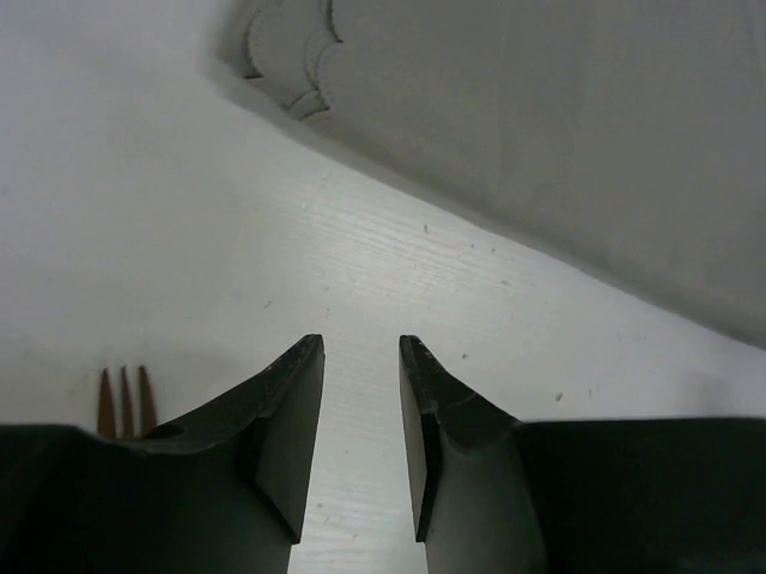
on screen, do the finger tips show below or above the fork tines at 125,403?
above
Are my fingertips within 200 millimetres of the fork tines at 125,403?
yes
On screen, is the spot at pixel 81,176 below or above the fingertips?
above
